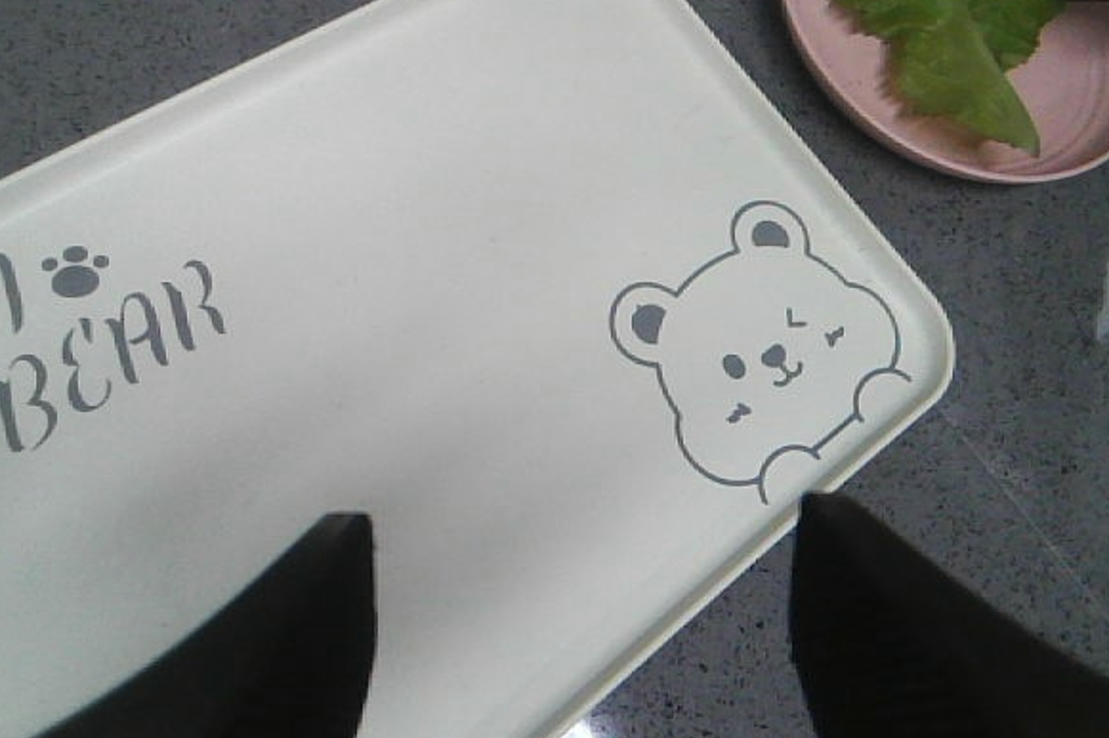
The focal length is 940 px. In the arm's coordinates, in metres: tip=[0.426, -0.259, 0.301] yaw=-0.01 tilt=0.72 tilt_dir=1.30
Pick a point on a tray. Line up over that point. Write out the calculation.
Tray: pixel (483, 267)
Where the gripper would land: (425, 612)
Offset right in the image ≈ 0.017 m
Offset up in the image ≈ 0.129 m
Image right, in the arm's axes = (cos(yaw), sin(yaw)) = (cos(-0.01), sin(-0.01)) = (1.000, -0.010)
Image up, in the arm's axes = (-sin(yaw), cos(yaw)) = (0.010, 1.000)
Move = offset right × image right + offset up × image up = 0.017 × (1.000, -0.010) + 0.129 × (0.010, 1.000) = (0.018, 0.129) m
Goal = tip + move = (0.426, -0.259) + (0.018, 0.129) = (0.444, -0.130) m
Distance to move = √(0.018² + 0.129²) = 0.130 m
Lined up before the move (within 0.02 m)? 0.130 ≥ 0.02, so no
